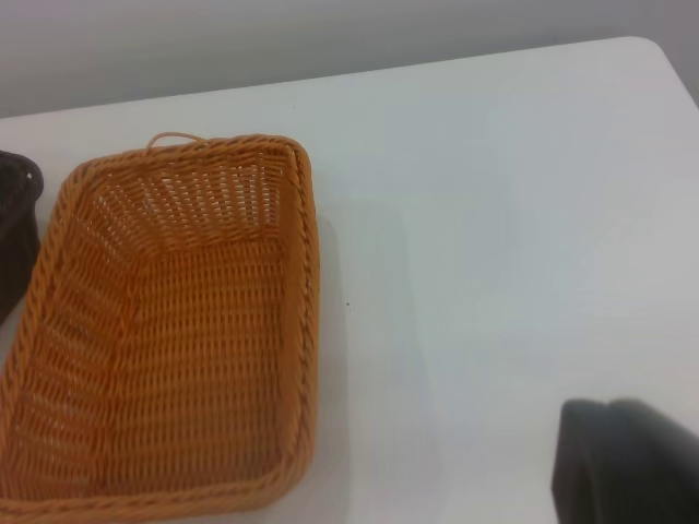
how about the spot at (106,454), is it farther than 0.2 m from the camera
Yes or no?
Yes
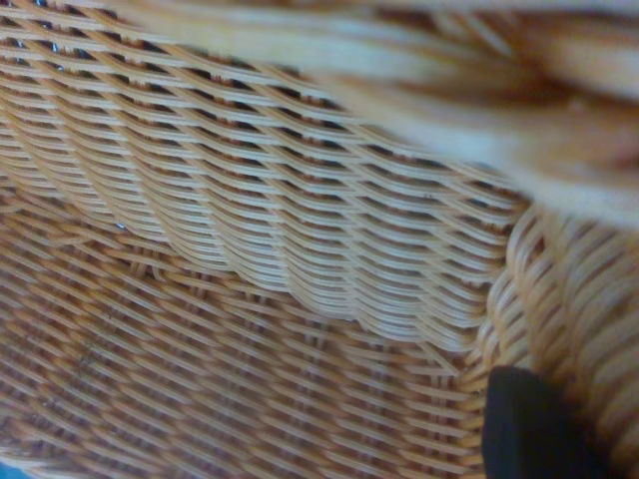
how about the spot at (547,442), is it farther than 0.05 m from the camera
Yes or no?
Yes
